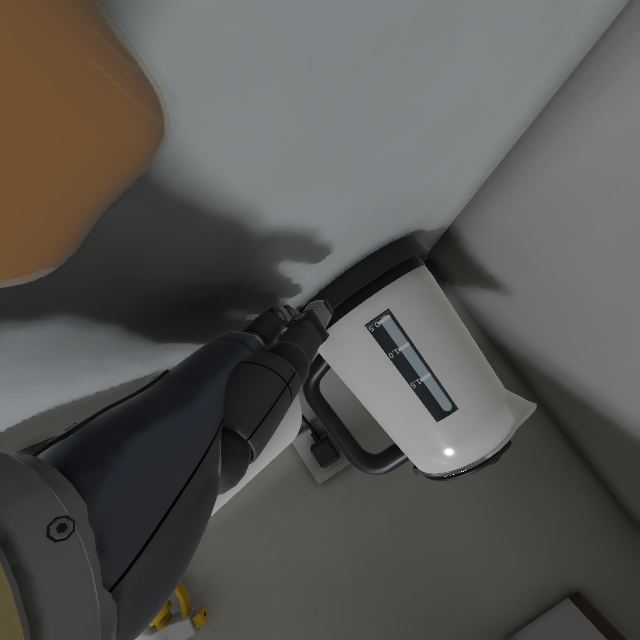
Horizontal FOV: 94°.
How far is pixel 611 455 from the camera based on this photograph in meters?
0.398

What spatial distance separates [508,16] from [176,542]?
186mm

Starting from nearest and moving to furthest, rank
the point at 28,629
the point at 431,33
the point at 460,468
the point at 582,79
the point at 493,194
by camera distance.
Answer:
the point at 28,629 → the point at 431,33 → the point at 582,79 → the point at 460,468 → the point at 493,194

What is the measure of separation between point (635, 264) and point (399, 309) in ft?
0.571

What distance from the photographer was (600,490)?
456mm

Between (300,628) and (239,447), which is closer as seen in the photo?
(239,447)

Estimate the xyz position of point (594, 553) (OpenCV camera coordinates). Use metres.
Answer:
(0.412, 0.350, 0.447)

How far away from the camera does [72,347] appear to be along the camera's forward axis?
0.120 m

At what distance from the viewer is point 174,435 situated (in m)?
0.074

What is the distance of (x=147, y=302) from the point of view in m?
0.124

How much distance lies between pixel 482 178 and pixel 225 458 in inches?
12.56

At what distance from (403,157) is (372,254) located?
0.123 m

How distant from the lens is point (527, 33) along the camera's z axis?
0.392ft

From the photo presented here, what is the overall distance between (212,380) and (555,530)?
2.006 feet

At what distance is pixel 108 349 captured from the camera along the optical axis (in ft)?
0.457

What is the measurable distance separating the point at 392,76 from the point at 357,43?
0.023 meters

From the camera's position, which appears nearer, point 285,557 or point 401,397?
point 401,397

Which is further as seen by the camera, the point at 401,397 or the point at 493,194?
the point at 493,194

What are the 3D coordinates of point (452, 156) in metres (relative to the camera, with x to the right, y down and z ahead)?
(0.083, -0.103, 0.187)

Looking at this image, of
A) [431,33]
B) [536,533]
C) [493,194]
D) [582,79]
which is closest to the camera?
[431,33]

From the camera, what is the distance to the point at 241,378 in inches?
4.08

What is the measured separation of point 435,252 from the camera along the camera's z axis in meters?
0.488

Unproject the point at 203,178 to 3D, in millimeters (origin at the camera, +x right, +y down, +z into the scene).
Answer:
(-34, -41, 86)
